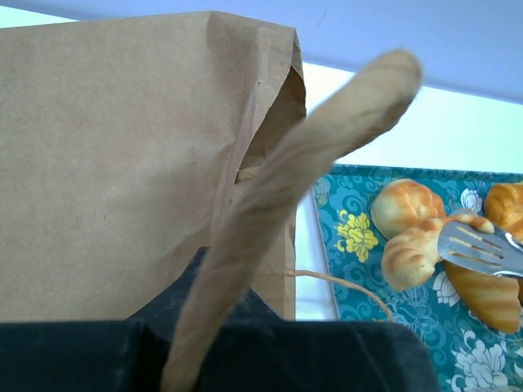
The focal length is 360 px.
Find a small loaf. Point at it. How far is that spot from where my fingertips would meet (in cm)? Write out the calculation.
Where the fingertips would meet: pixel (216, 255), depth ≈ 14.9 cm
Small loaf: pixel (405, 204), depth ≈ 38.9 cm
Forward = object depth - fingertip depth = 38.9 - 14.9 = 24.0 cm
Right of the fingertips ≈ 19.6 cm
Down from the fingertips ≈ -2.9 cm
Total distance = √(forward² + right² + down²) = √(24.0² + 19.6² + (-2.9)²) = 31.1 cm
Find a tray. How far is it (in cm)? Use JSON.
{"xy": [477, 359], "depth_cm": 37.7}
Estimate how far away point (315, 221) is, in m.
0.408
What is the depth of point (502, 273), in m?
0.322
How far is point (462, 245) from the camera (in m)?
0.334
